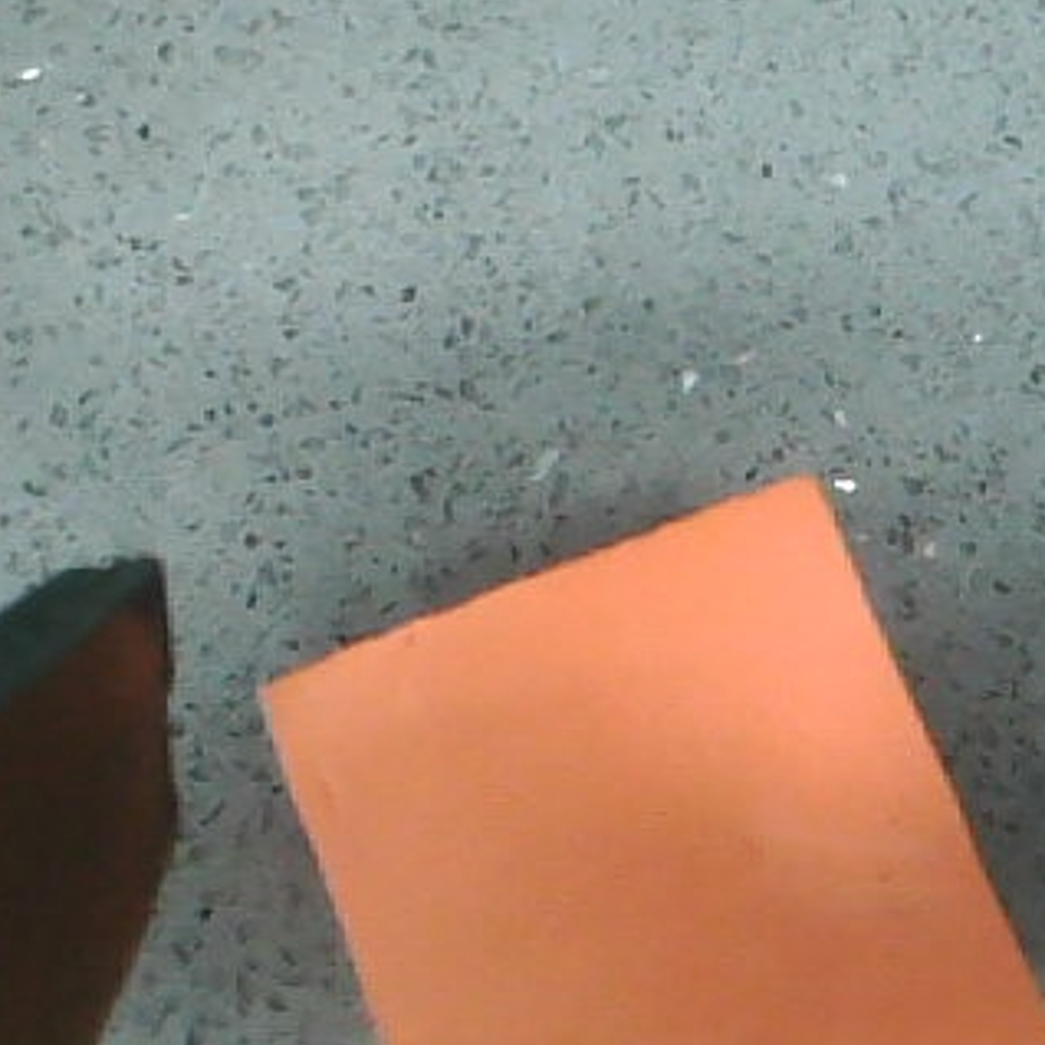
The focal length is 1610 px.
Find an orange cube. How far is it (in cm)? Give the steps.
Position in the image: (665, 859)
Opposite edges: (370, 1005), (950, 783)
Span in pixels = √((950 − 370)² + (1005 − 783)²) = 621 px
Real span ≈ 5.8 cm
Depth = focal length × real span ÷ span in pixels = 1610 × 5.8 ÷ 621 = 15.0 cm
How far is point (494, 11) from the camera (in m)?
0.26
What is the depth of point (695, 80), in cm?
25.7
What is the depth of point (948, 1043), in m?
0.15
